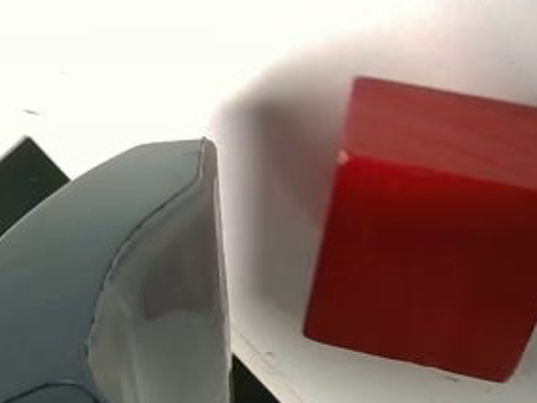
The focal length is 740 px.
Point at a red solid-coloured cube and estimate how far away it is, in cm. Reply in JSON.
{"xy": [458, 205], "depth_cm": 12.1}
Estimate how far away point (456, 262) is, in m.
0.126
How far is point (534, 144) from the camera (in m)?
0.132
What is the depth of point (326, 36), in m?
0.152
